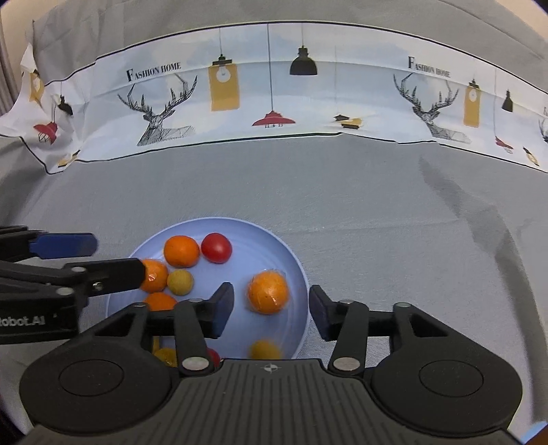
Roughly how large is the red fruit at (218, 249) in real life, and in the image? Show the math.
Real size ≈ 3.3 cm
Endpoints: (205, 237), (228, 259)
Size in pixels = sqrt((228 - 205)^2 + (259 - 237)^2) = 32 px
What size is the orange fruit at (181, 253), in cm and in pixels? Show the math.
Real size ≈ 3.2 cm
Endpoints: (181, 235), (181, 267)
Size in pixels = 267 - 235 = 32 px
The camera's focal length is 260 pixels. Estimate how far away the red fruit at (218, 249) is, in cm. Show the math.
Depth = focal length * real size / size in pixels = 260 * 3.3 / 32 = 26.8 cm
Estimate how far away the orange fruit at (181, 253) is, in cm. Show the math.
Depth = focal length * real size / size in pixels = 260 * 3.2 / 32 = 26.0 cm
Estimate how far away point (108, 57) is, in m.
0.383
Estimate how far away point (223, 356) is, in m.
0.204
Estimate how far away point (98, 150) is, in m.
0.432
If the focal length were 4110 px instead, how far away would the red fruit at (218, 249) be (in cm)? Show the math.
Depth = focal length * real size / size in pixels = 4110 * 3.3 / 32 = 423.8 cm
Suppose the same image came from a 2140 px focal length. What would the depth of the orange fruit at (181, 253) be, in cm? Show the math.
Depth = focal length * real size / size in pixels = 2140 * 3.2 / 32 = 214.0 cm
